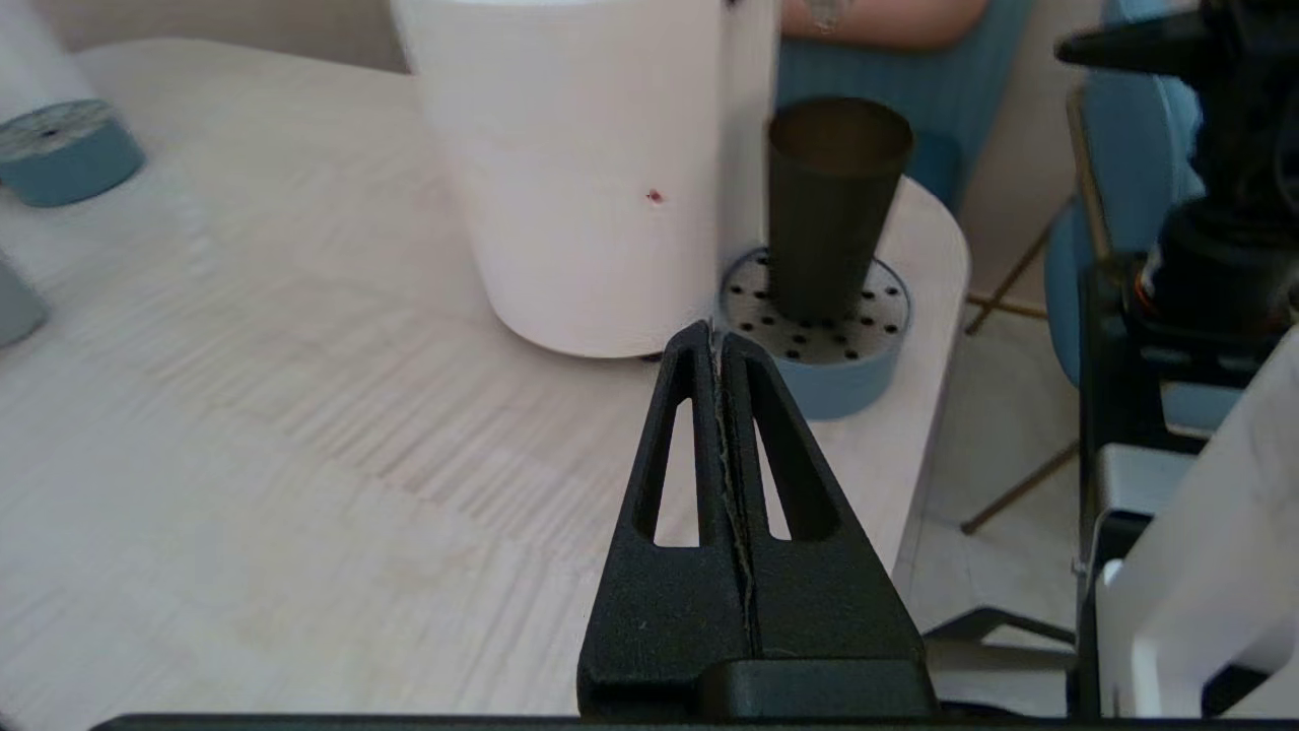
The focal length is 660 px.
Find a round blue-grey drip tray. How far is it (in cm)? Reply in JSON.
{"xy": [832, 353], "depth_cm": 39.0}
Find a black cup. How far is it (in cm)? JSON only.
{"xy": [840, 140], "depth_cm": 37.2}
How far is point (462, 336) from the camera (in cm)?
48.7
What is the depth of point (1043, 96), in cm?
116.1
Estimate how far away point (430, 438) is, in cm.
42.5
